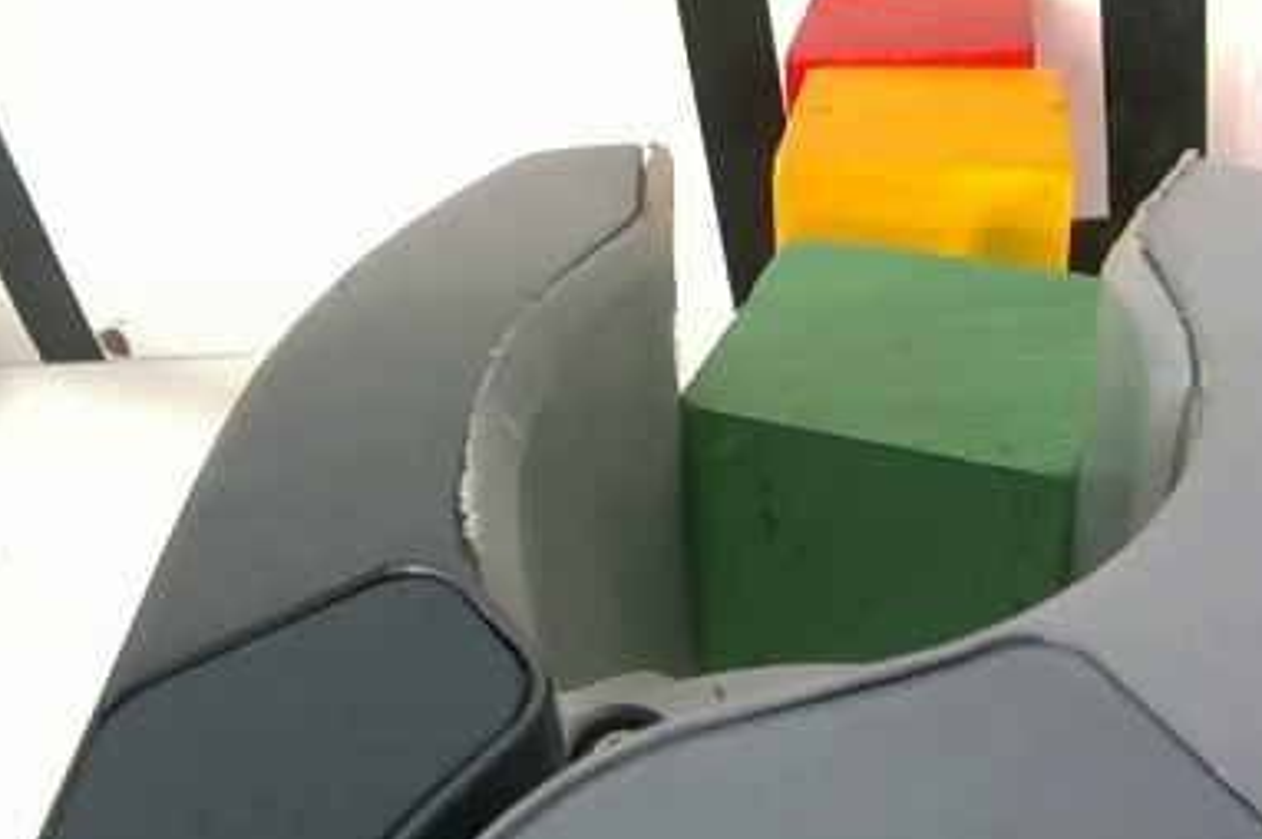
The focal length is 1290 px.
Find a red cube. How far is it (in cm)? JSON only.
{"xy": [890, 24], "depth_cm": 22.3}
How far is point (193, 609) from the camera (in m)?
0.074
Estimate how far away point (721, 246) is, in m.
0.279
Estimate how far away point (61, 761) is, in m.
0.429
